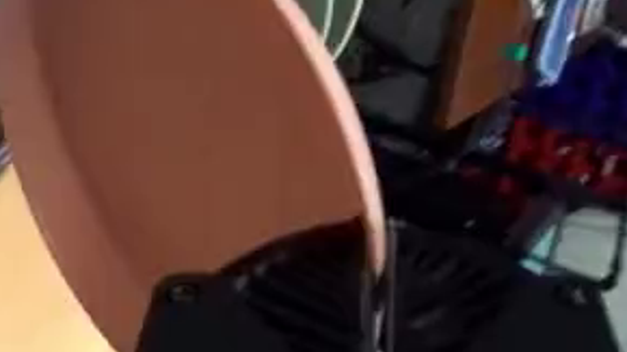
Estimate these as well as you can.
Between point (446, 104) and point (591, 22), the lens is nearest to point (446, 104).
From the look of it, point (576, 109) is 4.0 metres from the camera.
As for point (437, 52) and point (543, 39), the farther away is point (437, 52).
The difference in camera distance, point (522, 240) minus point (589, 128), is -1.8 metres.
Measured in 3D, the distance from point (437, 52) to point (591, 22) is 1.2 metres.
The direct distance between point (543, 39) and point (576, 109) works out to 2.4 metres.
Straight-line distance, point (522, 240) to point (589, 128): 2.0 metres.
